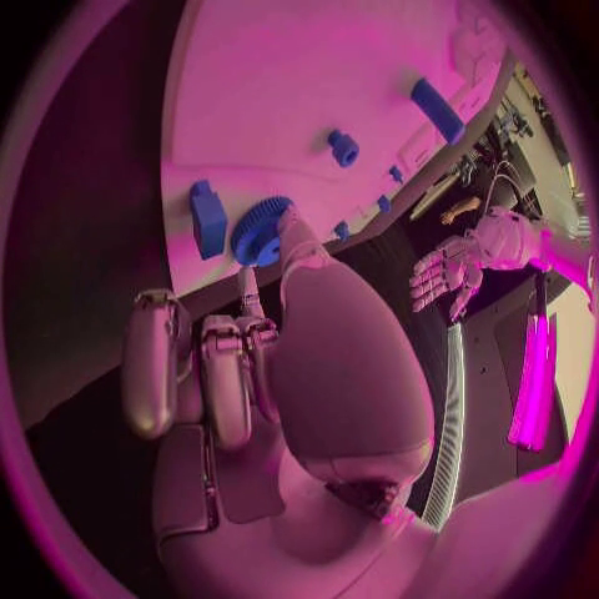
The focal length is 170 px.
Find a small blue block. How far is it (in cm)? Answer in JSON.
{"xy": [207, 217], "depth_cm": 6.1}
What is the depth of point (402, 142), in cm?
13.2
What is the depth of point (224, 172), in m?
0.071
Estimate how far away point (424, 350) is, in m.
1.386
